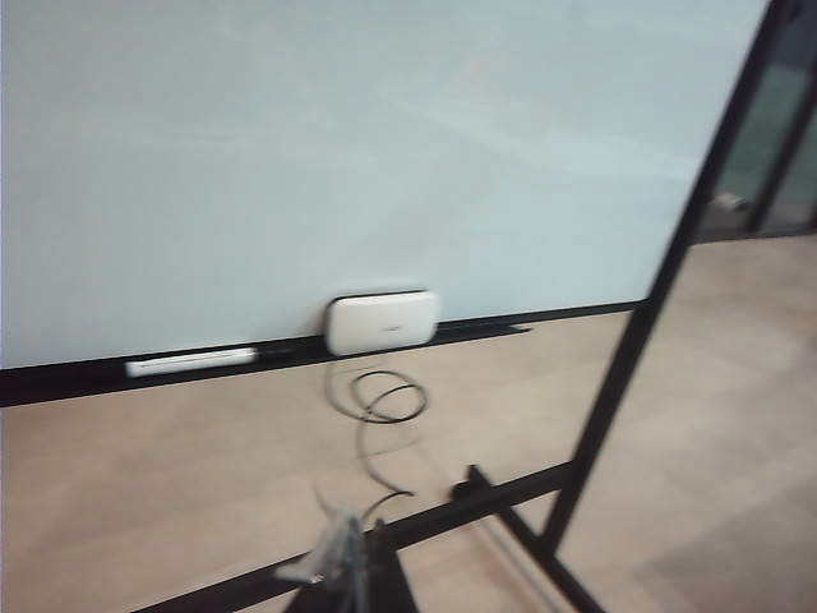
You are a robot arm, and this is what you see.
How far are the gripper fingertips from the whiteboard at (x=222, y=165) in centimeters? 43.8 centimetres.
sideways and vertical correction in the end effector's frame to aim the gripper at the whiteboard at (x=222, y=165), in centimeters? Left 15.5 centimetres; down 4.9 centimetres.
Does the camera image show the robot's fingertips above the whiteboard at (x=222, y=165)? No.
